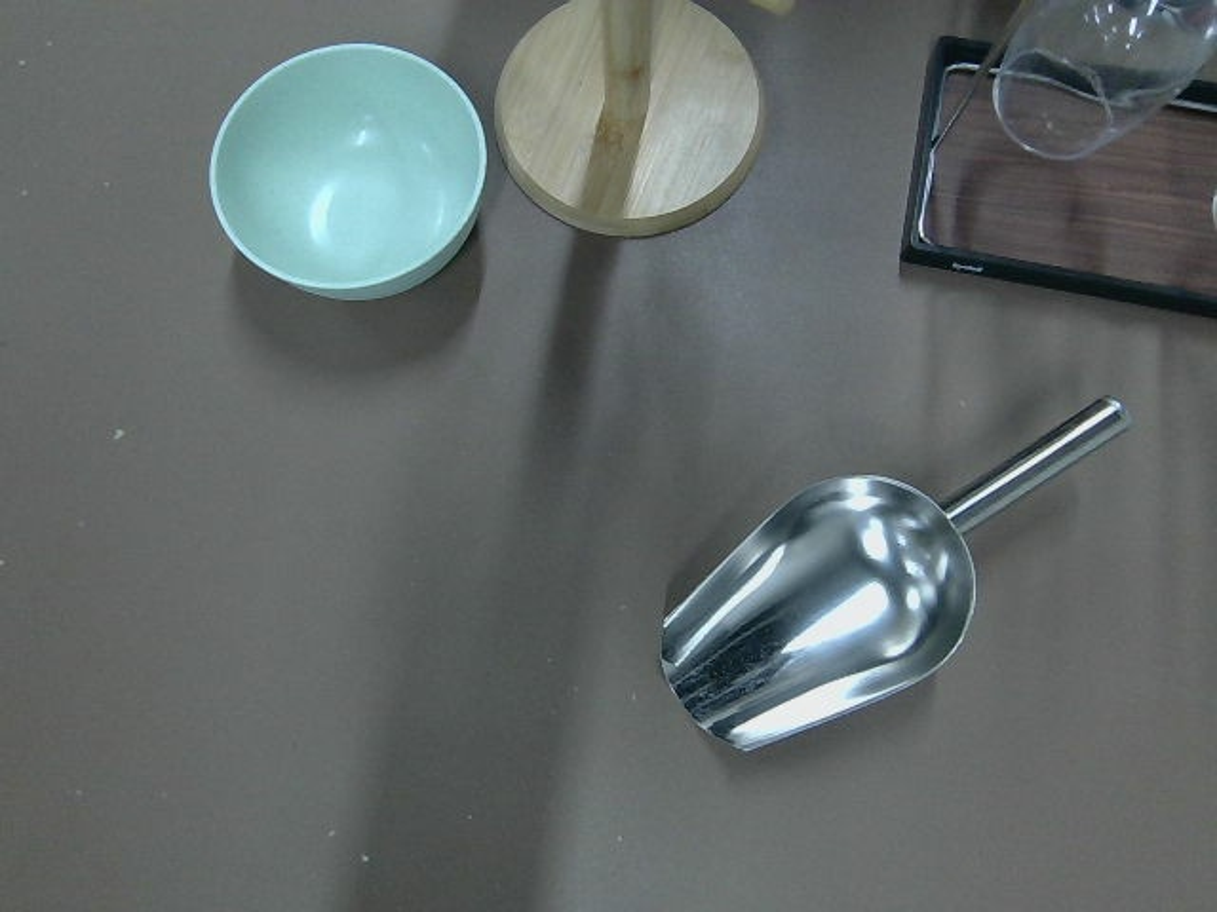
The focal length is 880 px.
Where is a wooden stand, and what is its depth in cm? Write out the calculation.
Location: (628, 103)
Edge pixels: (497, 117), (761, 117)
Apparent span = 761 - 497 = 264 px
Actual span ~ 14.5 cm
Depth = focal length * actual span / apparent span = 880 * 14.5 / 264 = 48.3 cm
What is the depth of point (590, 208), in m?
0.472
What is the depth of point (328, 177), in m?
0.477
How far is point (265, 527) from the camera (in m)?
0.443
